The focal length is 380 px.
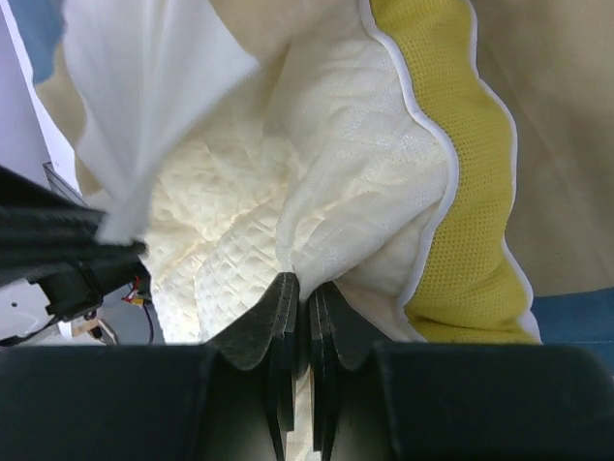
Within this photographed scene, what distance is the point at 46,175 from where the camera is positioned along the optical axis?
2.438 ft

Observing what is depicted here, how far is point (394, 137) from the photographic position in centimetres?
11.3

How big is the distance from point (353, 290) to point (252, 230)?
0.253ft

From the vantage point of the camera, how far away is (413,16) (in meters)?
0.113

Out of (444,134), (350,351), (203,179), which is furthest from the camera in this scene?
(203,179)

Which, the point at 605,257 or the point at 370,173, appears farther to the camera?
the point at 605,257

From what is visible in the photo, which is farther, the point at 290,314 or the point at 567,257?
the point at 567,257

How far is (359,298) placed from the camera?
0.410ft

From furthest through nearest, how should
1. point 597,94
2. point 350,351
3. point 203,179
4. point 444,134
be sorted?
point 203,179 > point 597,94 > point 444,134 > point 350,351

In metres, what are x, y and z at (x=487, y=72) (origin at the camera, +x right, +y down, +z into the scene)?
(0.081, -0.071, 0.169)

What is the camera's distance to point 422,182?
10.9 centimetres

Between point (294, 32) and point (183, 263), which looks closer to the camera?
point (294, 32)

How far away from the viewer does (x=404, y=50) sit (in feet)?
0.363

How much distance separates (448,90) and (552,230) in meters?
0.112

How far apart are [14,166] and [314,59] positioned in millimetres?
786

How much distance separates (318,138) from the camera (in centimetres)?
13.3

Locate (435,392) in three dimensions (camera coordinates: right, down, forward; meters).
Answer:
(0.010, 0.013, 0.031)

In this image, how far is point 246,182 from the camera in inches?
7.74

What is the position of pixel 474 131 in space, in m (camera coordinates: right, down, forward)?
(0.048, -0.029, 0.109)

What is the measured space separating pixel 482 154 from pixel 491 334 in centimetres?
5.7

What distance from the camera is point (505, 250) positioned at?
0.403 ft

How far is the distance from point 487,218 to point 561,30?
0.091 m

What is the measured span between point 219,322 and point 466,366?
174 mm
